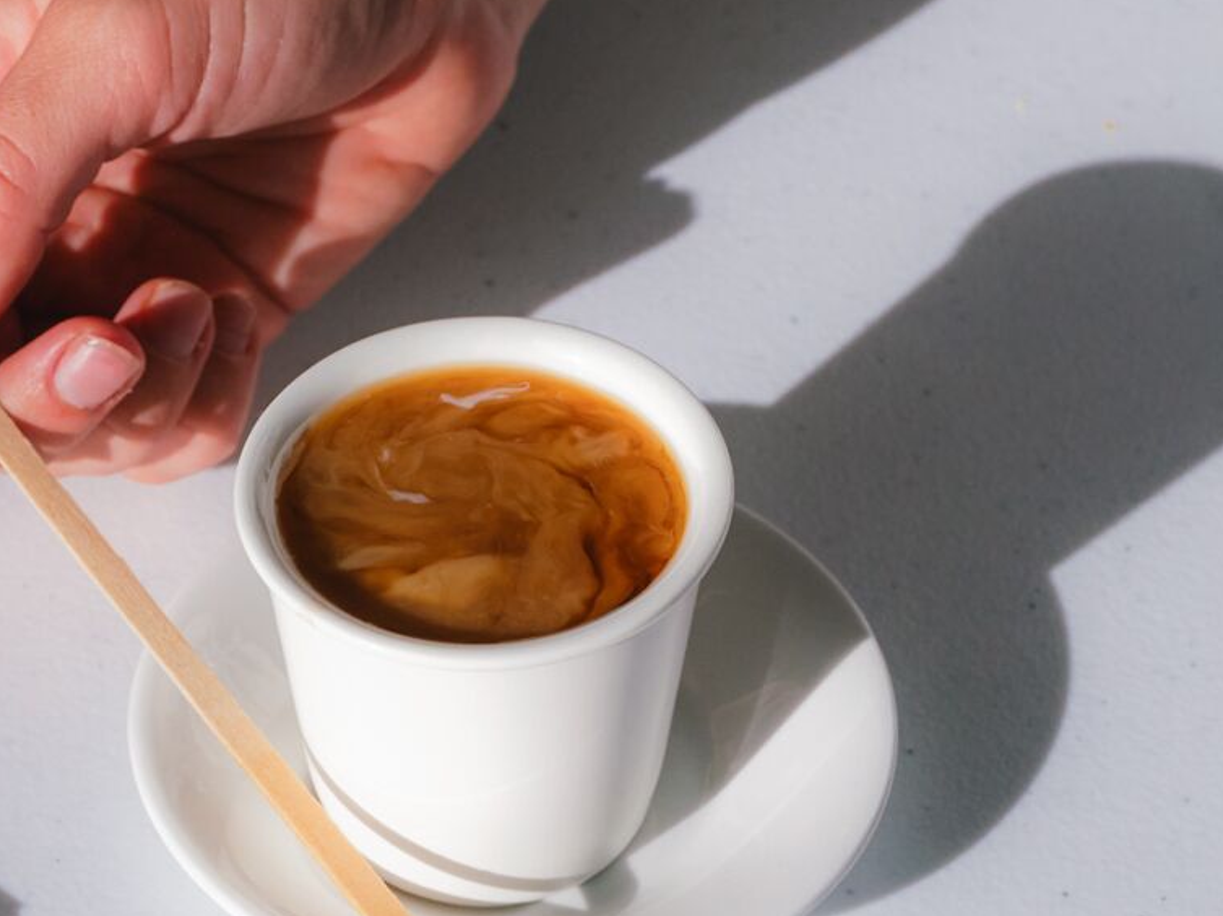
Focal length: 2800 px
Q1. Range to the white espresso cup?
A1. ~39.0 centimeters

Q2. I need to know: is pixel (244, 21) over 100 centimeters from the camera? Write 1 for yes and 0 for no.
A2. 0

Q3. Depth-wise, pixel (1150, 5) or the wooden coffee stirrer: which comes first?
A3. The wooden coffee stirrer

